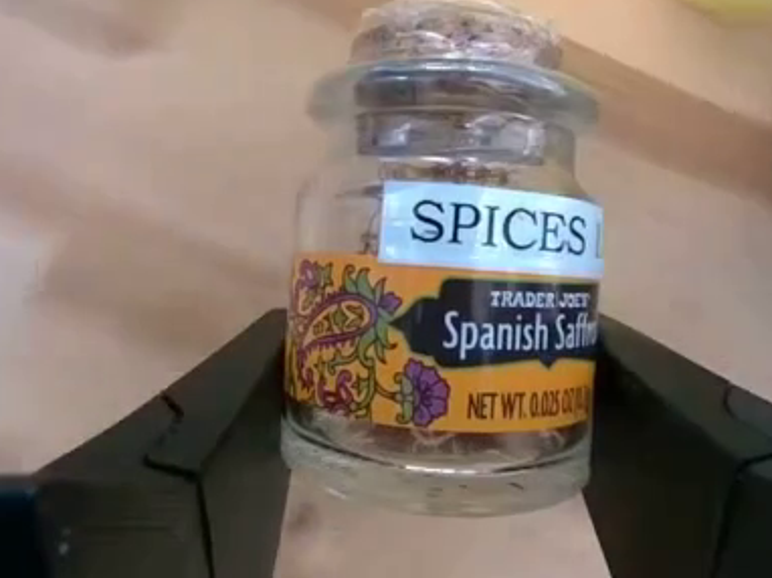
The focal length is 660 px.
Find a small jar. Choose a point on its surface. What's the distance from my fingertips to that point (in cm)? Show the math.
Where the fingertips would meet: pixel (438, 342), depth ≈ 10.9 cm
Small jar: pixel (447, 263), depth ≈ 7.4 cm
Forward = object depth − fingertip depth = 7.4 − 10.9 = -3.5 cm
Right of the fingertips ≈ -0.2 cm
Down from the fingertips ≈ -1.5 cm
Distance = √(forward² + right² + down²) = √((-3.5)² + (-0.2)² + (-1.5)²) = 3.8 cm
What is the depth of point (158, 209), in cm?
14.7
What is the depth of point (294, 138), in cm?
14.9
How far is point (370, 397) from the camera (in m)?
0.075
